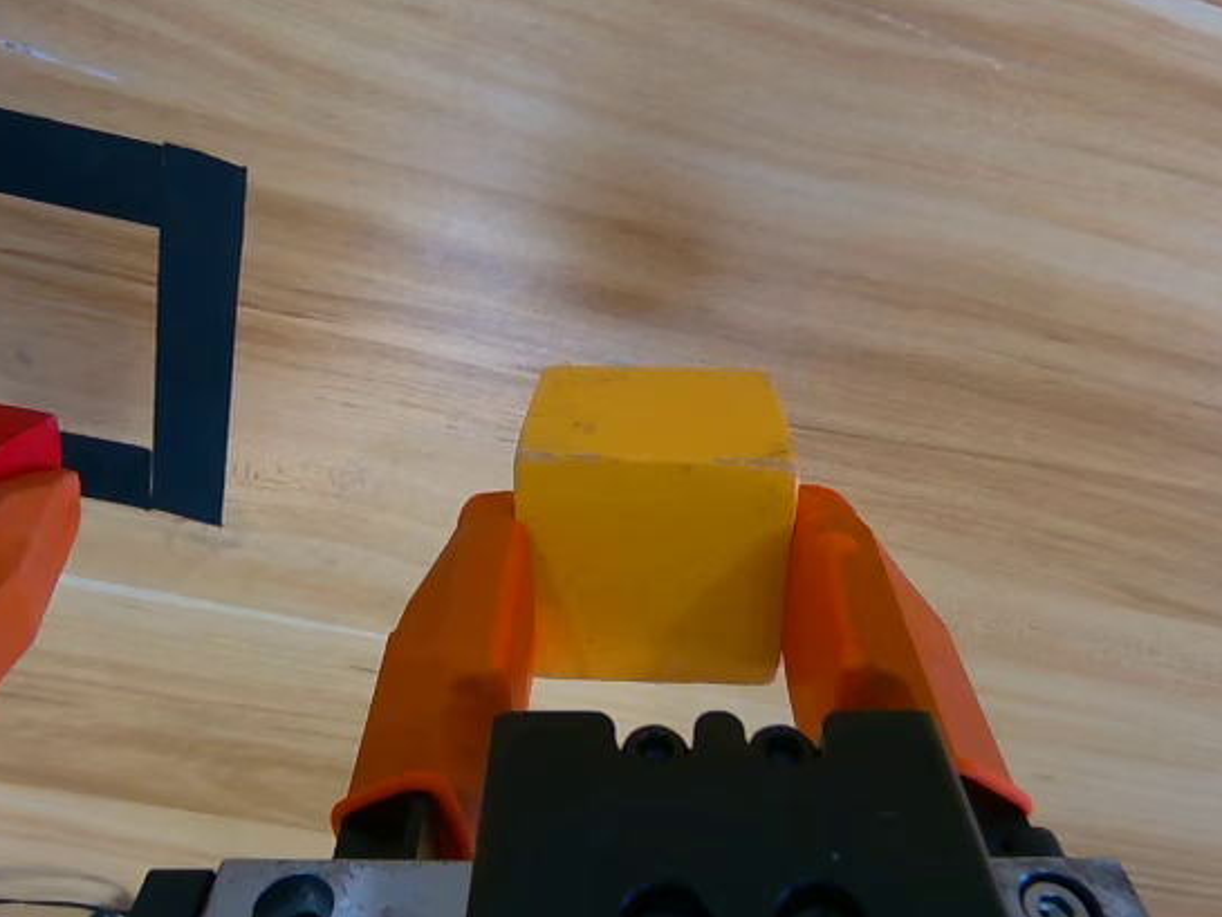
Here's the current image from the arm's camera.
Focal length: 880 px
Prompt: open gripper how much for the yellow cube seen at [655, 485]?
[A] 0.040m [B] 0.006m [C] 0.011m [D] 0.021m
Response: [A]

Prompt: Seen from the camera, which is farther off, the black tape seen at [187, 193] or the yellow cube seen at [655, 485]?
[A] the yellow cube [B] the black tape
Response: [B]

